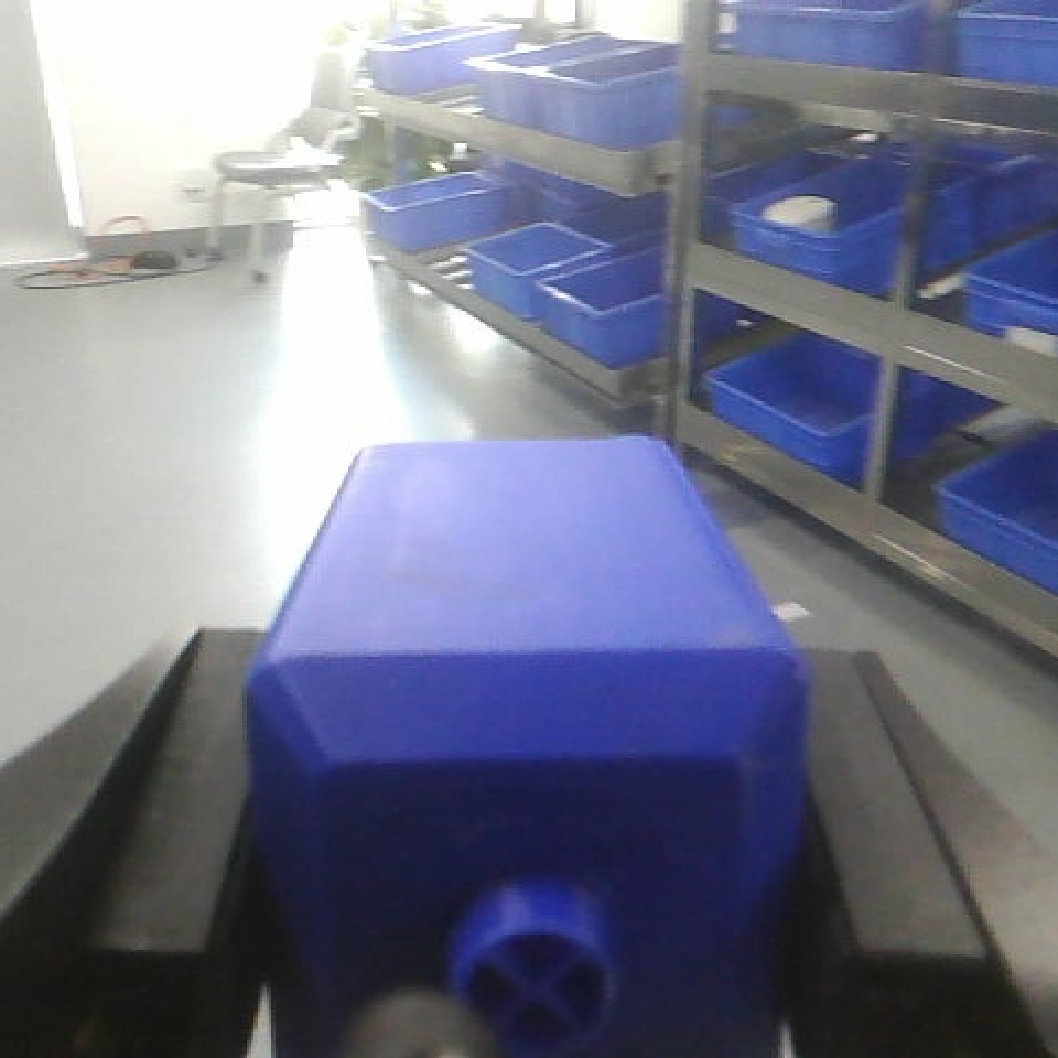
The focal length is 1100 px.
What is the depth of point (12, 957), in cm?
6.6
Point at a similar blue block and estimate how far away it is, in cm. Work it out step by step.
Pixel: (530, 682)
Endpoints: (250, 748), (803, 748)
Span in pixels = 803 - 250 = 553 px
Actual span ≈ 4.1 cm
Depth = focal length × actual span / span in pixels = 1100 × 4.1 / 553 = 8.2 cm
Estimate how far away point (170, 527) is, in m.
2.43
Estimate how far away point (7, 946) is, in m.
0.07
